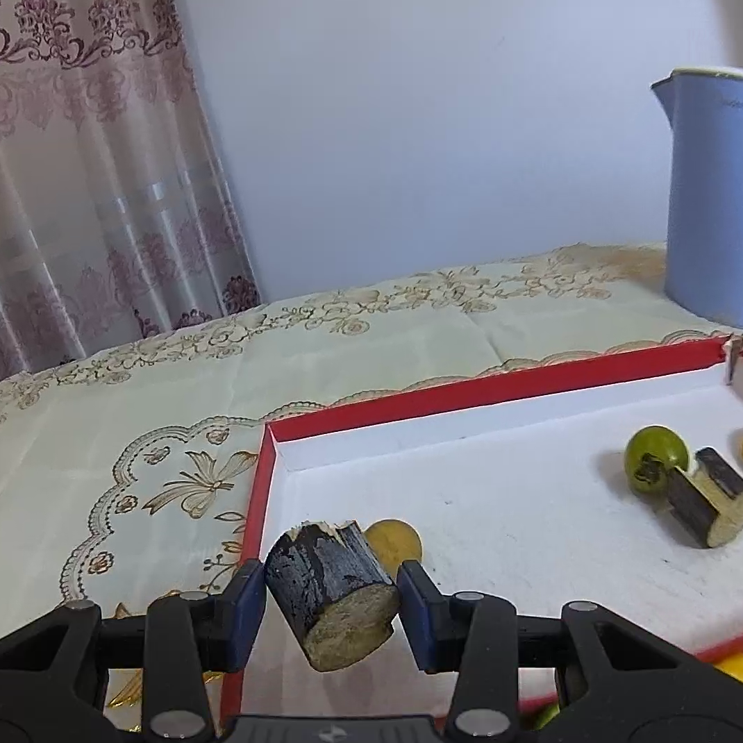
Q1. To put a marker next to the dark cut cylinder at (337, 597) on the side farthest from the green fruit at (653, 450), should it go on the right or left of the dark cut cylinder at (337, 597) in the photo?
A1. Left.

Q2. Turn this photo 90° to the right: does the blue electric kettle end up below or above the dark cut cylinder at (337, 597)?
A2. Below.

Q3. Lowering the maximum range of a depth filter until one of the blue electric kettle or the green fruit at (653, 450) is dropped, which goes first?
A3. The blue electric kettle.

